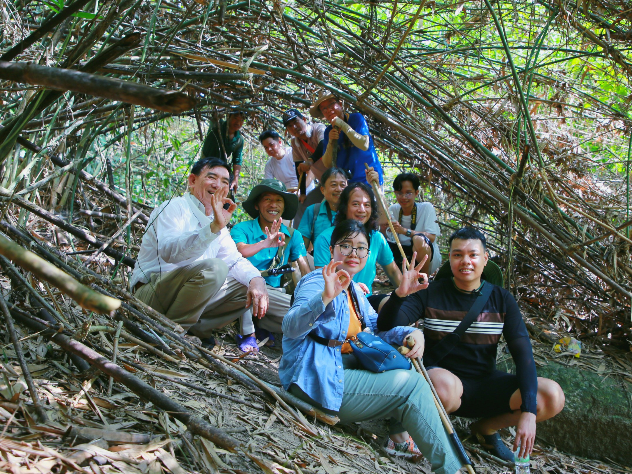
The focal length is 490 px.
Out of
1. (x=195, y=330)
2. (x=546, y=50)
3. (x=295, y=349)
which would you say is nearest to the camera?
(x=295, y=349)

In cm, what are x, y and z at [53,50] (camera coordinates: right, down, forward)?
(-143, -102, 274)

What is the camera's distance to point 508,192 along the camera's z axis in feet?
11.2

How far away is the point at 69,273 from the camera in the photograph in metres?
2.24

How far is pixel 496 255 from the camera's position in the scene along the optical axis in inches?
189

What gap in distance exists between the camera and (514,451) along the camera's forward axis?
2447 mm

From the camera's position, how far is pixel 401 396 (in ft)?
7.52

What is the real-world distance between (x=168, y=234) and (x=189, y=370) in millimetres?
983

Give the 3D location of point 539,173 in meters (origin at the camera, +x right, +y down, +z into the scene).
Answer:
(1.47, -0.42, 3.16)

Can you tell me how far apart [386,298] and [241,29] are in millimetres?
2318

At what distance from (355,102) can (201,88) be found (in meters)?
1.12

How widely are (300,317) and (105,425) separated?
3.08 feet

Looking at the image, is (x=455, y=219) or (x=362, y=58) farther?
(x=455, y=219)

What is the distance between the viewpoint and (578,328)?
152 inches

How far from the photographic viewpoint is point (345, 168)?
435 centimetres

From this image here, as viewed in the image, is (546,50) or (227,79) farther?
(546,50)

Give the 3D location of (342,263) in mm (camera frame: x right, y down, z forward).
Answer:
(136, 133, 2467)

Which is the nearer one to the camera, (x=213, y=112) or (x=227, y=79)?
(x=227, y=79)

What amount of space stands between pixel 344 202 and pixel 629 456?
248 centimetres

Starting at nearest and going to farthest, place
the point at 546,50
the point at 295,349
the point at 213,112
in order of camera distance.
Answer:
1. the point at 295,349
2. the point at 546,50
3. the point at 213,112

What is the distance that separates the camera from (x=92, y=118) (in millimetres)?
3004

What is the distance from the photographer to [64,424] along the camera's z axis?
61.0 inches

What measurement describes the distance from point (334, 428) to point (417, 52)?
3.41m
